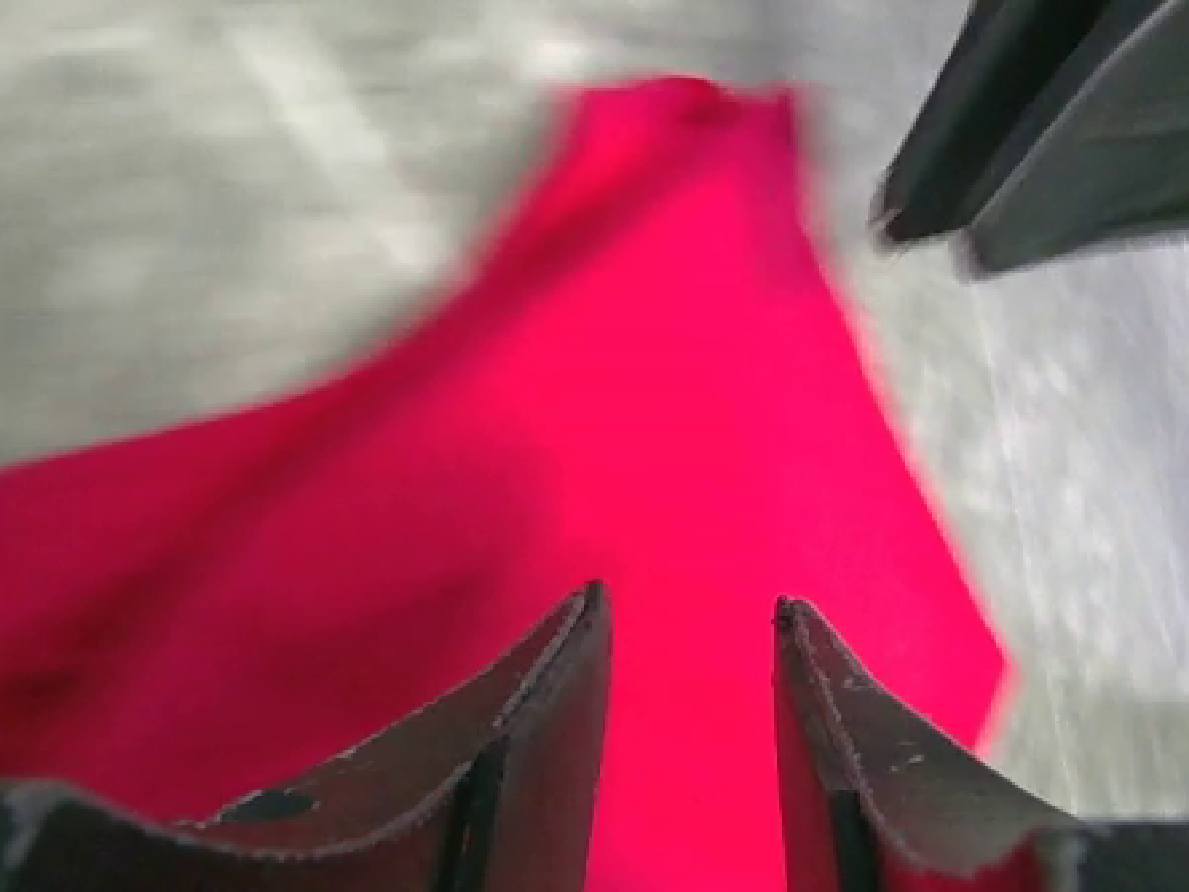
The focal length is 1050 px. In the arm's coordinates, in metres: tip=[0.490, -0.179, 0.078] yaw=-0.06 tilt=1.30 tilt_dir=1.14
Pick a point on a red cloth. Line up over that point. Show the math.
Red cloth: at (164, 620)
Where the gripper would land: (452, 637)
Error right in the image ~ -0.049 m
Error up in the image ~ -0.002 m
Image right, in the arm's axes = (cos(yaw), sin(yaw)) = (cos(-0.06), sin(-0.06)) = (0.998, -0.060)
Image up, in the arm's axes = (-sin(yaw), cos(yaw)) = (0.060, 0.998)
Move = error right * image right + error up * image up = -0.049 * (0.998, -0.060) + (-0.002) * (0.060, 0.998) = (-0.049, 0.001) m
Goal = tip + move = (0.490, -0.179) + (-0.049, 0.001) = (0.441, -0.178) m
Length of the move = sqrt((-0.049)**2 + 0.001**2) = 0.049 m
Lined up to begin with (within 0.02 m)? 0.049 >= 0.02, so no
